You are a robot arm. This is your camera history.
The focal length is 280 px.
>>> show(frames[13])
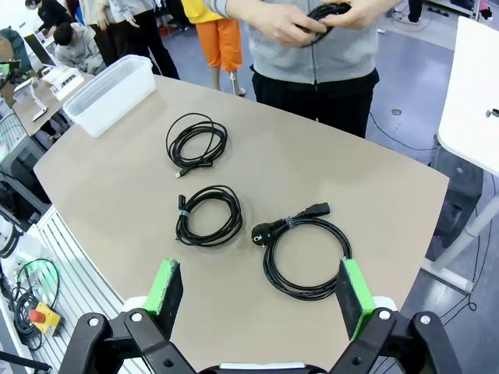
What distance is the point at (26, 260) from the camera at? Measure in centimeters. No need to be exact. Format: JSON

{"answer_cm": 73}

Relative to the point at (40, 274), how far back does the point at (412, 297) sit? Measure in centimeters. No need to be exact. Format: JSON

{"answer_cm": 39}

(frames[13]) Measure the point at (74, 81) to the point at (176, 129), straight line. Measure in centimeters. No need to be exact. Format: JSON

{"answer_cm": 143}

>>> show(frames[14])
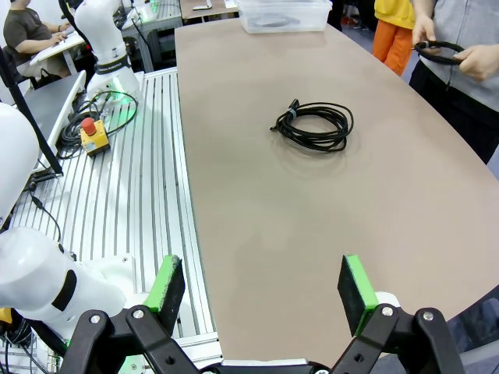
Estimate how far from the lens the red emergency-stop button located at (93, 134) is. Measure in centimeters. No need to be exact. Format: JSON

{"answer_cm": 70}

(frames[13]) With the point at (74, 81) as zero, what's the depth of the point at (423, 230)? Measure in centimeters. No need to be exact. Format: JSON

{"answer_cm": -111}

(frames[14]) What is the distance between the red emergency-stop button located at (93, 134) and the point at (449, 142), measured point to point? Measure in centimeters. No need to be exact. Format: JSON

{"answer_cm": 90}

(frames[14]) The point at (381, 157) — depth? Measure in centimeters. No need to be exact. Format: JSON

{"answer_cm": 47}

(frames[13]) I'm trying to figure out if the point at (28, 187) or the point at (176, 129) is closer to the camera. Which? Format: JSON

{"answer": "point at (176, 129)"}

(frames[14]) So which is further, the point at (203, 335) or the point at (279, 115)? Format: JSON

{"answer": "point at (279, 115)"}

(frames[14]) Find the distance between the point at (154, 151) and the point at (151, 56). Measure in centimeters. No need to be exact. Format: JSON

{"answer_cm": 158}

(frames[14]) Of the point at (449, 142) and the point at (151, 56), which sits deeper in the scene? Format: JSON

{"answer": "point at (151, 56)"}

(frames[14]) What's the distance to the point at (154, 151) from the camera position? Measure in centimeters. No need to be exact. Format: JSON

{"answer_cm": 72}

